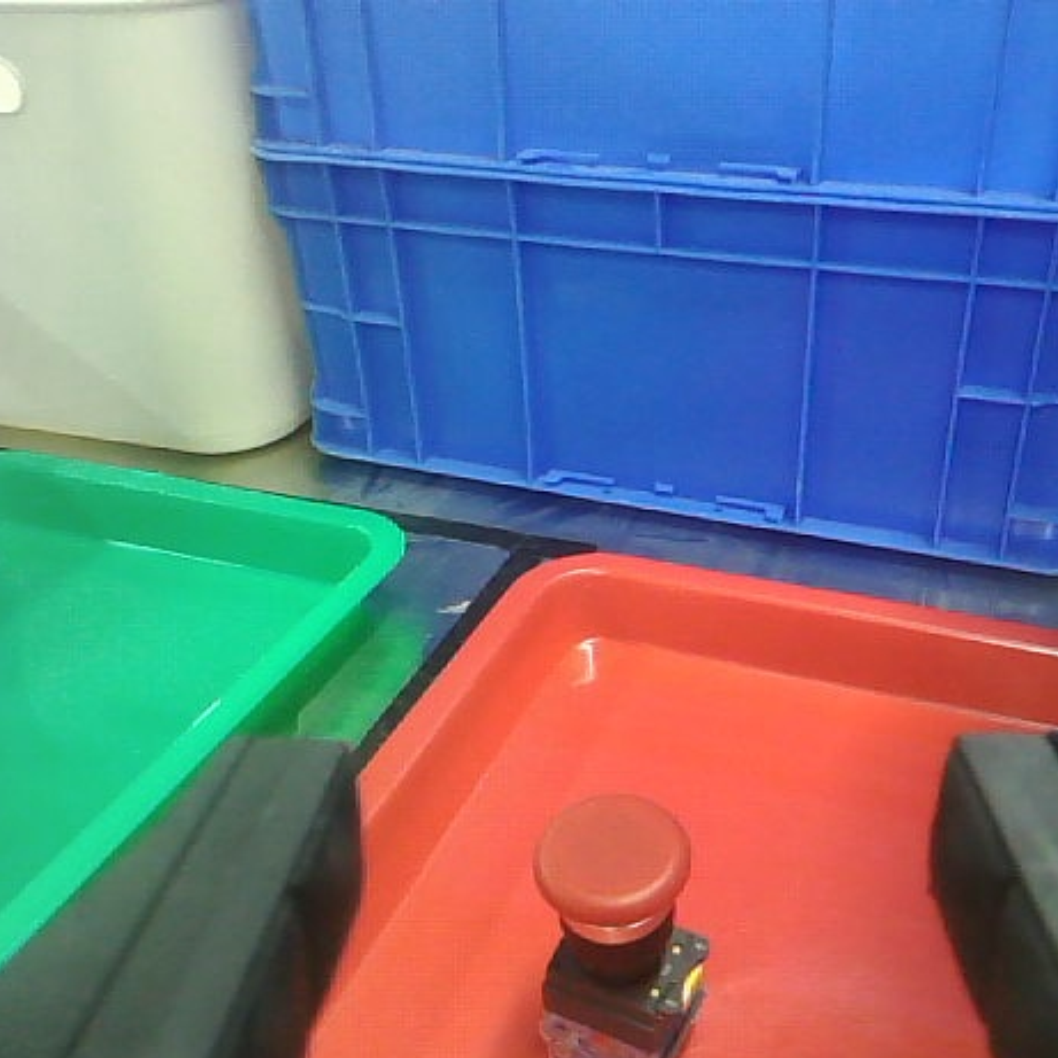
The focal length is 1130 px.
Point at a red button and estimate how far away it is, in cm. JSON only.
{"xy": [611, 861], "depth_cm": 27.1}
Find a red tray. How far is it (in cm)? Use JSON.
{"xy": [788, 717], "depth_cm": 42.7}
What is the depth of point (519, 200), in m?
0.504
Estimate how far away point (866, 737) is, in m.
0.417
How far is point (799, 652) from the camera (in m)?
0.443
